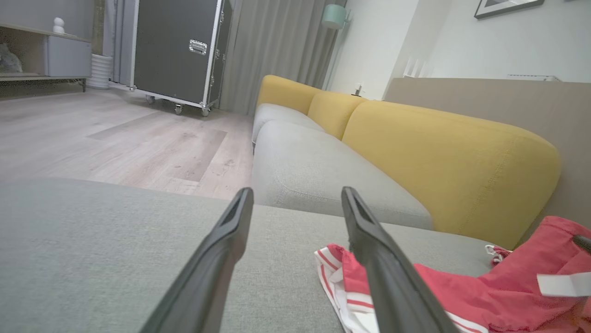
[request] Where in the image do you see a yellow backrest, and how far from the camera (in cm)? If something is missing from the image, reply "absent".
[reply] column 438, row 161, 82.1 cm
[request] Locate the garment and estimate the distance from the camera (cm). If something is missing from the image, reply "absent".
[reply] column 461, row 286, 28.2 cm
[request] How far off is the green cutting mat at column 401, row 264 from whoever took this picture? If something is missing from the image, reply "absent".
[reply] absent
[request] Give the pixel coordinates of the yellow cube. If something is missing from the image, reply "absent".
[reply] absent
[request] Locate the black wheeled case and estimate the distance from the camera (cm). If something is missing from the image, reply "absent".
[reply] column 176, row 46, 212.3 cm
